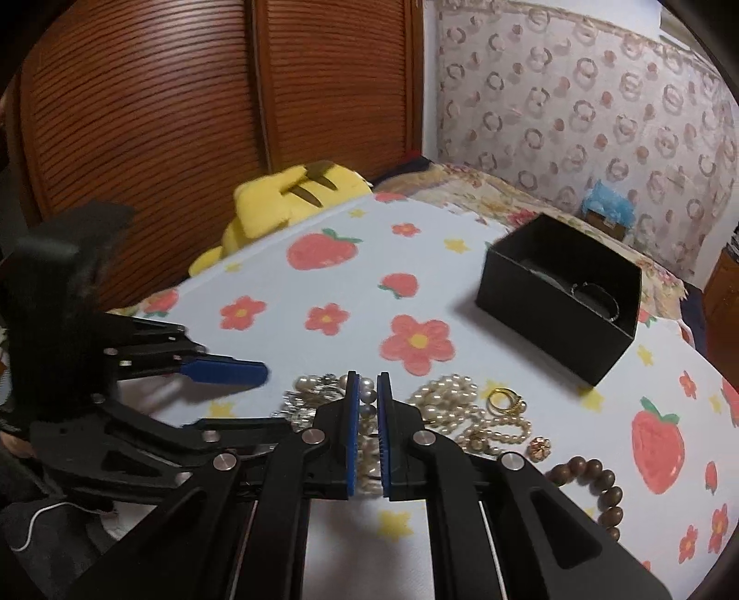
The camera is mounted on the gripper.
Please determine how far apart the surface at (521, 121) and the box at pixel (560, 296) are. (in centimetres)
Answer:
~201.2 cm
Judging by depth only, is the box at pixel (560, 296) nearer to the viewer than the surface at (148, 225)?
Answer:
yes
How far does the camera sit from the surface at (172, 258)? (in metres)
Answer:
~0.678 m
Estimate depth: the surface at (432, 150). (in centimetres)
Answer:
~202.7 cm
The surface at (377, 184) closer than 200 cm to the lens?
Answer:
yes
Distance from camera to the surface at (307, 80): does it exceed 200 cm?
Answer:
no
